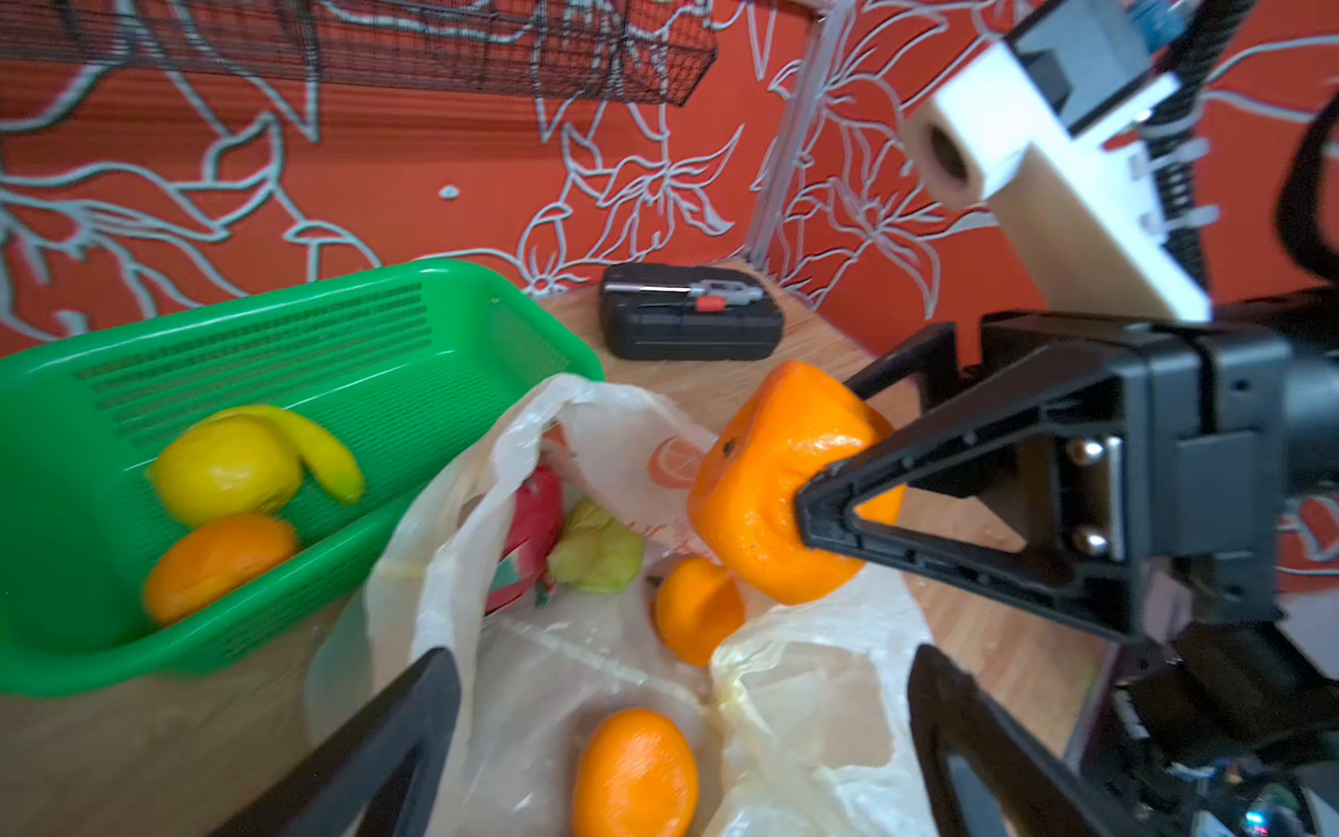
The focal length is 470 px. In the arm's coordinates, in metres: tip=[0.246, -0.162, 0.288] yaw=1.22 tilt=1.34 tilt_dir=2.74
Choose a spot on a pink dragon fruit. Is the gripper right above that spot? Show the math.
Pink dragon fruit: at (535, 522)
Going straight down, the gripper lands: below the image
Error right in the image ≈ -0.064 m
Error up in the image ≈ 0.168 m
Image right, in the arm's axes = (cos(yaw), sin(yaw)) = (cos(1.22), sin(1.22)) = (0.344, 0.939)
Image up, in the arm's axes = (-sin(yaw), cos(yaw)) = (-0.939, 0.344)
Move = error right × image right + error up × image up = -0.064 × (0.344, 0.939) + 0.168 × (-0.939, 0.344) = (-0.180, -0.002) m
New position = tip + move = (0.246, -0.162) + (-0.180, -0.002) = (0.066, -0.164) m
Distance to move = √((-0.180)² + (-0.002)²) = 0.180 m
Lined up (within 0.02 m)? 0.180 ≥ 0.02, so no
